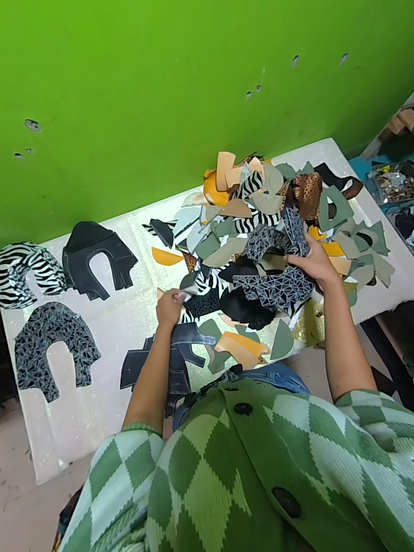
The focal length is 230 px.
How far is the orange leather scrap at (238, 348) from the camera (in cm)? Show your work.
Edges: (217, 342), (266, 363)
Actual size ≈ 14.8 cm
Size in pixels = sqrt((266 - 217)^2 + (363 - 342)^2) = 53 px
Depth = focal length * actual size / size in pixels = 230 * 14.8 / 53 = 64.2 cm
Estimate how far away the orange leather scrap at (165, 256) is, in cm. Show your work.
Edges: (151, 249), (183, 259)
Actual size ≈ 10.5 cm
Size in pixels = sqrt((183 - 151)^2 + (259 - 249)^2) = 34 px
Depth = focal length * actual size / size in pixels = 230 * 10.5 / 34 = 71.0 cm
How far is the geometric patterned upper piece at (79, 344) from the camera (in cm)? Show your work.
Edges: (52, 301), (52, 402)
Actual size ≈ 27.2 cm
Size in pixels = 402 - 301 = 101 px
Depth = focal length * actual size / size in pixels = 230 * 27.2 / 101 = 61.9 cm
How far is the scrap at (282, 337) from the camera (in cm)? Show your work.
Edges: (281, 319), (271, 360)
Actual size ≈ 12.1 cm
Size in pixels = sqrt((281 - 271)^2 + (360 - 319)^2) = 42 px
Depth = focal length * actual size / size in pixels = 230 * 12.1 / 42 = 66.3 cm
